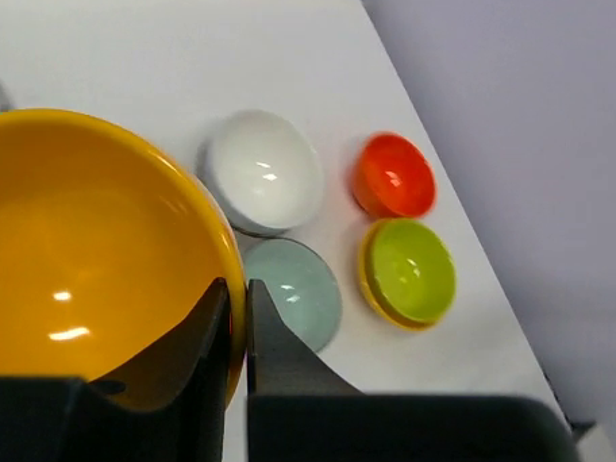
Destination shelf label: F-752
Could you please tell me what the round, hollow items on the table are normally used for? They are normally used for holding or serving food.
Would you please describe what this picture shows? A dark gripper holds a large bowl at the left, above a white surface where several smaller bowls in different colours are set out.
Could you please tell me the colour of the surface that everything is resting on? The surface is white.
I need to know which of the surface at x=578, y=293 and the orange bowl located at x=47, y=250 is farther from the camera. The surface at x=578, y=293
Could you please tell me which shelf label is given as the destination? The destination shelf label is F-752.
